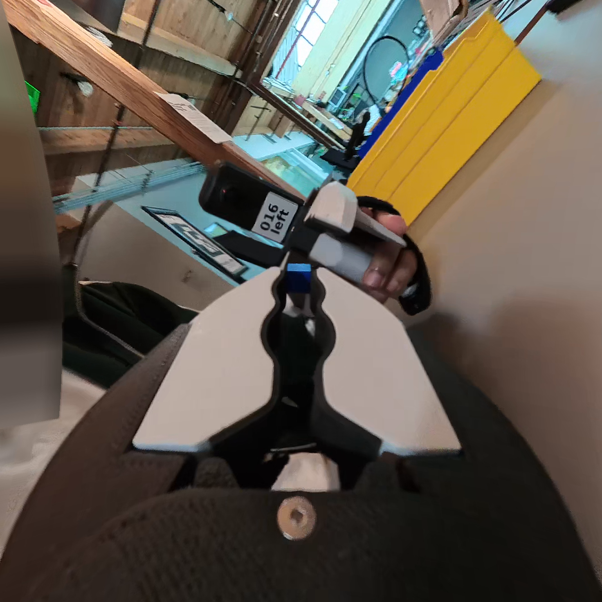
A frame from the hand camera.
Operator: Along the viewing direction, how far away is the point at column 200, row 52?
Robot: Around 420 centimeters.
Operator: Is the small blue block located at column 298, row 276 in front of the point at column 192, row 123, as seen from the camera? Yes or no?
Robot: Yes.
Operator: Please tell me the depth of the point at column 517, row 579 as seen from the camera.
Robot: Around 5 centimeters.
